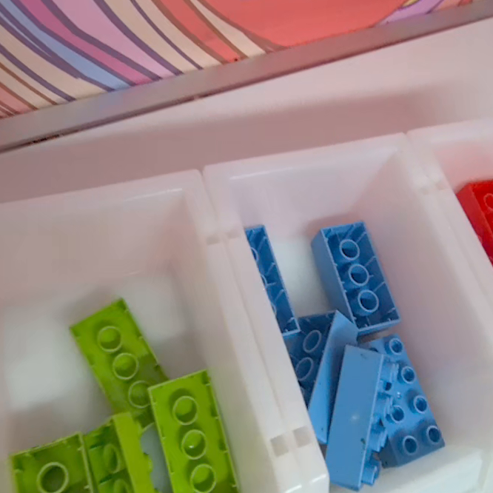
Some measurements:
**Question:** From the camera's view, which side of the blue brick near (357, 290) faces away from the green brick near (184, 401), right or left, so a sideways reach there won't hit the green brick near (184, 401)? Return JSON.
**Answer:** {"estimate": "right"}

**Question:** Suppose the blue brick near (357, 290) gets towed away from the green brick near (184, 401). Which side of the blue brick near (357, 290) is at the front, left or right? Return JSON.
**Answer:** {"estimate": "right"}

